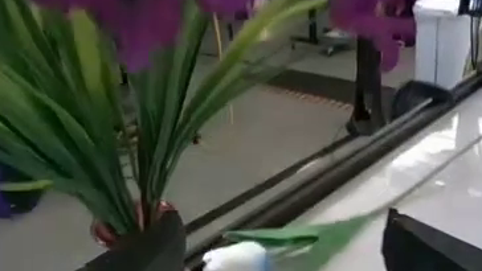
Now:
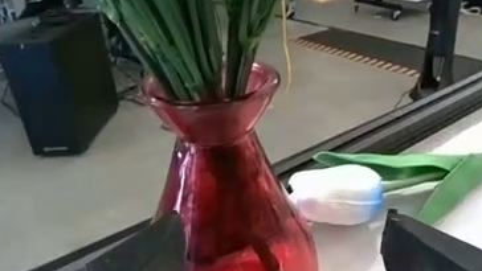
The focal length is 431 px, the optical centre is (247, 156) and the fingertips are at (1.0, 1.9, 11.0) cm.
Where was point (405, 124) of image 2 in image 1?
[313, 187]
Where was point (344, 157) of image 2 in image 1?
[246, 234]
